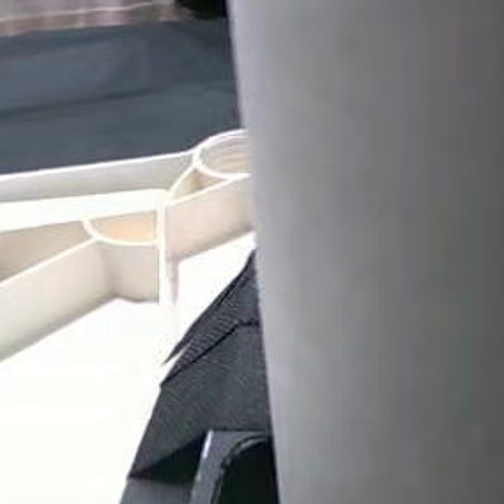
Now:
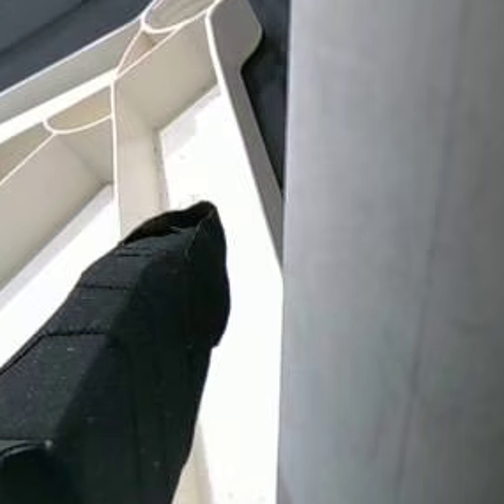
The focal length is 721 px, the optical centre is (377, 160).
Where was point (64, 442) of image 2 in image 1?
on the gripper
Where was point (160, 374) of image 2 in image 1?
on the gripper
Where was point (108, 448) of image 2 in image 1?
on the gripper
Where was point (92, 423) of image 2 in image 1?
on the gripper
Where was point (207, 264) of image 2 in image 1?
on the gripper
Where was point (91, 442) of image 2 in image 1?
on the gripper
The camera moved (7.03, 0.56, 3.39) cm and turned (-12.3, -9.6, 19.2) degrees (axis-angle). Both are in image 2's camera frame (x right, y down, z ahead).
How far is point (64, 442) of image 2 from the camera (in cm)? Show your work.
In image 1: it moves with the camera, so can't triangulate
Estimated depth ≈ 5.9 cm
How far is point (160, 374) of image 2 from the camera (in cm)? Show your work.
In image 1: it moves with the camera, so can't triangulate
Estimated depth ≈ 7.8 cm
